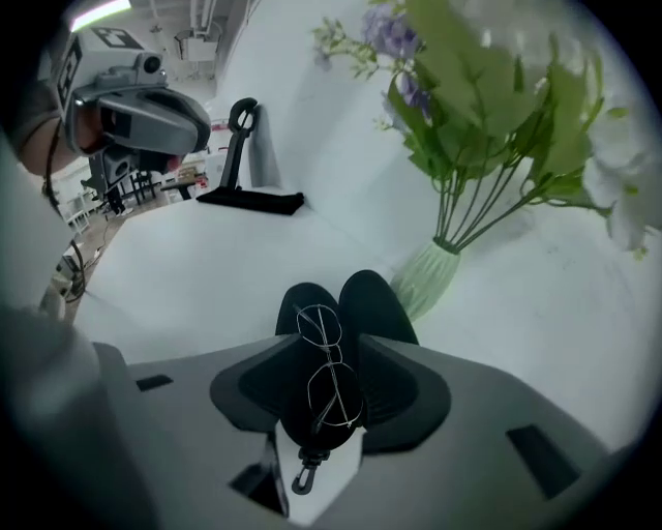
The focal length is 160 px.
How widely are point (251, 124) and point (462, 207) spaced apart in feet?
2.94

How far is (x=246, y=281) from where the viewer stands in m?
0.22

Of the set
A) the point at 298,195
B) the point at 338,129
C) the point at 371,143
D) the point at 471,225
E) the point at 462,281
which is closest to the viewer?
the point at 471,225

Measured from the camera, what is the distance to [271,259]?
10.56 inches

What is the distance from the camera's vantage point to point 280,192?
0.53m

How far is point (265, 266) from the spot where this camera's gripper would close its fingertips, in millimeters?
185

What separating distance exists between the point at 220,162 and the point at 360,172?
1518 mm

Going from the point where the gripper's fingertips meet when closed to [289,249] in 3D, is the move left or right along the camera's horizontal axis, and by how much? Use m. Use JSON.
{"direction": "left", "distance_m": 0.076}

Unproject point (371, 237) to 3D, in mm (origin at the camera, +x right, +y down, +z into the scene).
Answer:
(82, -49, 316)

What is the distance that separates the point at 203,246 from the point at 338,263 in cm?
27.6

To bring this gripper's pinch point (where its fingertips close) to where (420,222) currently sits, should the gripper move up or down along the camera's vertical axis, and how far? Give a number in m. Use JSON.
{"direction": "up", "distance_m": 0.115}

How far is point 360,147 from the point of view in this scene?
0.833ft

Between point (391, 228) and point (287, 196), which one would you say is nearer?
point (391, 228)

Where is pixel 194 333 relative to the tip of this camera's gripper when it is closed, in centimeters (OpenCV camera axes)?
(-16.4, 3.7, 4.0)

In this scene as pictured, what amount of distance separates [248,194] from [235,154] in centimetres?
26.6

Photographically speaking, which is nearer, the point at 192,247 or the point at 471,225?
the point at 471,225

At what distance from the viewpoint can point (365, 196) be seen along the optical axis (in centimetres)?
29.0

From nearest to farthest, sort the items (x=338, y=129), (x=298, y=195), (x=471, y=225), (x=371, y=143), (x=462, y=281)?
1. (x=471, y=225)
2. (x=462, y=281)
3. (x=371, y=143)
4. (x=338, y=129)
5. (x=298, y=195)

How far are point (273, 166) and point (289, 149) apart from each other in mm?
159

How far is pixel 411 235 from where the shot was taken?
0.24 meters

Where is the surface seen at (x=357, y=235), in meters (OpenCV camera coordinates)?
(0.056, -0.058, 0.345)

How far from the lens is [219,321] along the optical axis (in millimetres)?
167

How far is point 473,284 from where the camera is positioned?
0.18 m

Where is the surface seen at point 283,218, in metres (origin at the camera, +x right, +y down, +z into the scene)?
(-0.124, -0.109, 0.384)

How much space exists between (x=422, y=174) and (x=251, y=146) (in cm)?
92.0

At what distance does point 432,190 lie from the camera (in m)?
0.19
